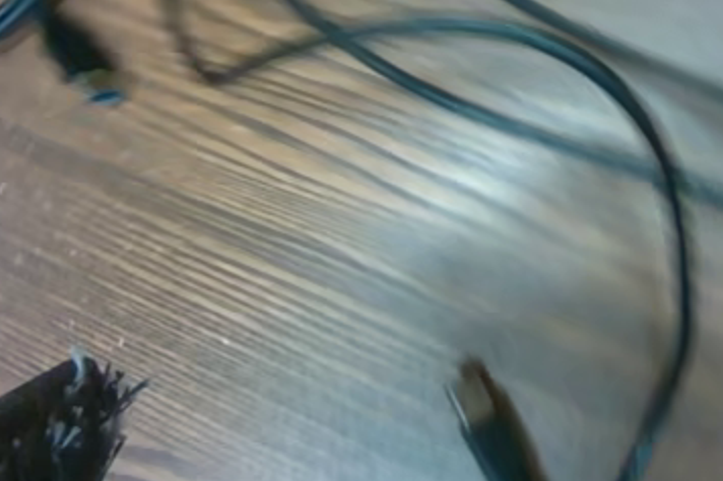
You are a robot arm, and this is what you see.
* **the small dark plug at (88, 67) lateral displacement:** Left: 0.141 m.
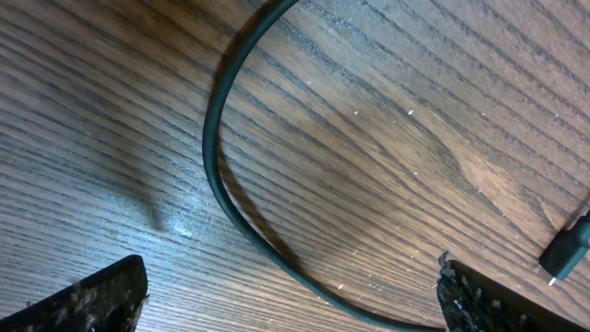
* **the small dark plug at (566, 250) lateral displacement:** Right: 0.136 m.
